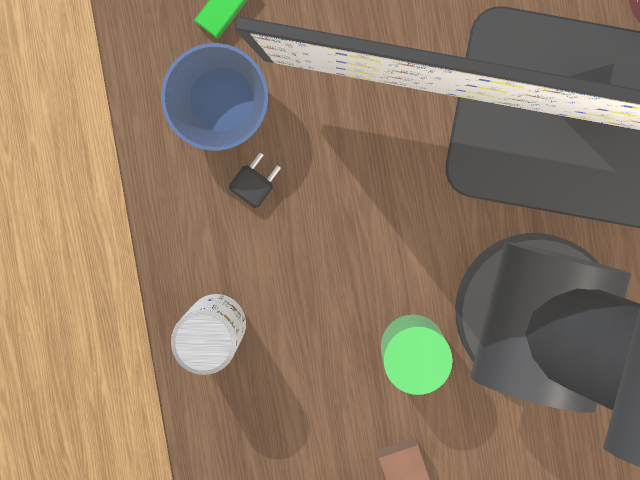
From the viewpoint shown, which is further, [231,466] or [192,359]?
[231,466]

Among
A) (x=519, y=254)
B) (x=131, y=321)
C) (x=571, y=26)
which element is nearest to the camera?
(x=519, y=254)

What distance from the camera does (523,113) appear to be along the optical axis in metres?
1.307

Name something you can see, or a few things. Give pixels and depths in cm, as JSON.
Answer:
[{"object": "can", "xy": [208, 334], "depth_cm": 119.8}, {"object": "charger", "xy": [252, 184], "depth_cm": 130.1}]

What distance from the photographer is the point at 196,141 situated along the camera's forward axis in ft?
4.096

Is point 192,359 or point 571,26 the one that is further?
point 571,26

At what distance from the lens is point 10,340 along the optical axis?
2241 millimetres

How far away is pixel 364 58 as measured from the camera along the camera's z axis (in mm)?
917

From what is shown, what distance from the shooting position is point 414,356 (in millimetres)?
1243

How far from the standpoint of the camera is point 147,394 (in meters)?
2.244

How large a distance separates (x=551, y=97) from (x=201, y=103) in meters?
0.432

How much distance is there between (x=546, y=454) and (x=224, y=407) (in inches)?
11.53

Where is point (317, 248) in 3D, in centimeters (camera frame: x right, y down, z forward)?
(-0.2, 0.8, 132.7)

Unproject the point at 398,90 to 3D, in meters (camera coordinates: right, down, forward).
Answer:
(0.070, -0.133, 1.317)

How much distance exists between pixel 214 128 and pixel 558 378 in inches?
15.20

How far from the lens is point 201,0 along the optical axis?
131.4 centimetres

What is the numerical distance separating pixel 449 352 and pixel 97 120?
1104mm

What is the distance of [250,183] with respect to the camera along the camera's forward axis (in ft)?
4.269
